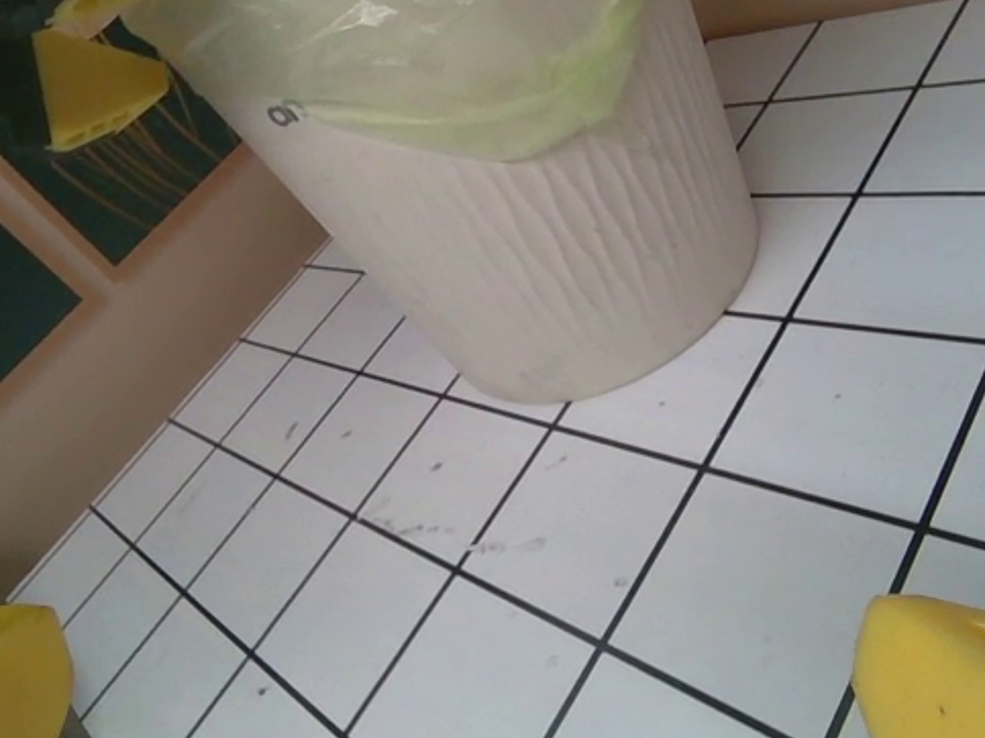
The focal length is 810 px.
Query: What's the left-right separation from the fingertips to the bin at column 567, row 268?
1. 59 mm to the left 2. 59 mm to the right
Result: 2
Query: I need the approach-axis distance from the fingertips to the bin.
1. 619 mm 2. 152 mm 3. 307 mm
Result: 3
